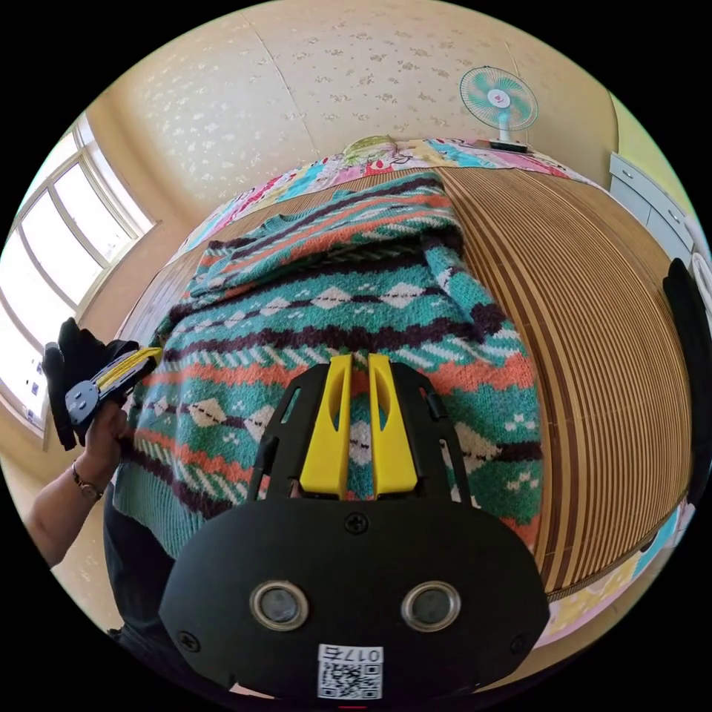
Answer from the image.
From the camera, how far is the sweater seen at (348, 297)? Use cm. About 16.8 cm
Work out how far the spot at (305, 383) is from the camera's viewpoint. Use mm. About 99 mm
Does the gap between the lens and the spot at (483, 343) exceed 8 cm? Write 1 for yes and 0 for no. 1
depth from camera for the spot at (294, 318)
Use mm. About 174 mm
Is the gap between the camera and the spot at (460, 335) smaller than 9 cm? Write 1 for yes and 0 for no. 0
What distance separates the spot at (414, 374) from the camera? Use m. About 0.104 m
